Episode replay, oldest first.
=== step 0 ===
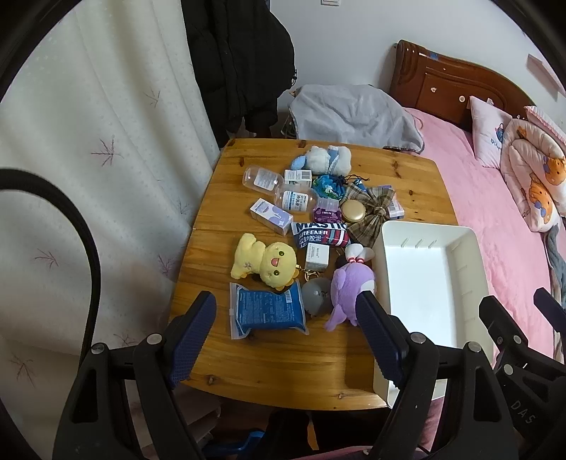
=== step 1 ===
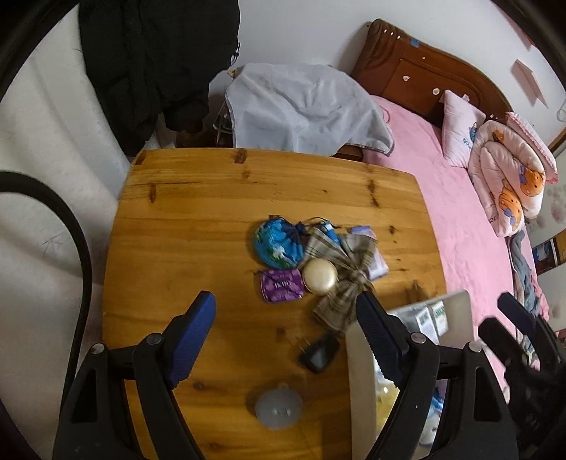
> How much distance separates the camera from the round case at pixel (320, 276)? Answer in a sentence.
The camera depth at the round case at pixel (320, 276) is 29.9 centimetres.
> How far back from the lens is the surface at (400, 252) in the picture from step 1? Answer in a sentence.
The estimated depth of the surface at (400, 252) in the picture from step 1 from the camera is 36.7 centimetres.
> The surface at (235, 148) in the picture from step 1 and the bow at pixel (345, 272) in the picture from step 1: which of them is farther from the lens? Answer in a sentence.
Measured from the camera, the farther of the surface at (235, 148) in the picture from step 1 and the bow at pixel (345, 272) in the picture from step 1 is the surface at (235, 148) in the picture from step 1.
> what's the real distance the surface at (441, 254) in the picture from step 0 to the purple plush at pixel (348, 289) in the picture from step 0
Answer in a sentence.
The 3D distance between the surface at (441, 254) in the picture from step 0 and the purple plush at pixel (348, 289) in the picture from step 0 comes to 26.0 centimetres.
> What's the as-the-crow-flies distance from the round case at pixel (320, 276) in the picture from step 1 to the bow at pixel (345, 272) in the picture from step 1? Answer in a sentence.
The actual distance between the round case at pixel (320, 276) in the picture from step 1 and the bow at pixel (345, 272) in the picture from step 1 is close to 4.0 centimetres.
